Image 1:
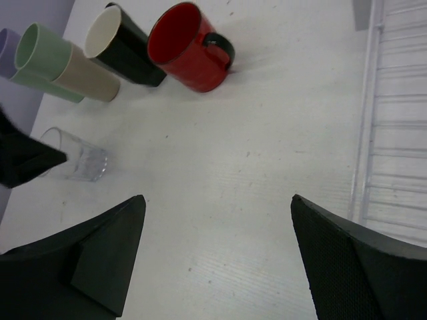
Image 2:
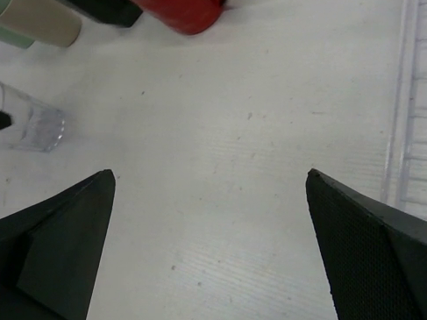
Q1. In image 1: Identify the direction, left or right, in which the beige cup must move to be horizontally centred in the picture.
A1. right

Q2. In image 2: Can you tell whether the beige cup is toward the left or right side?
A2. left

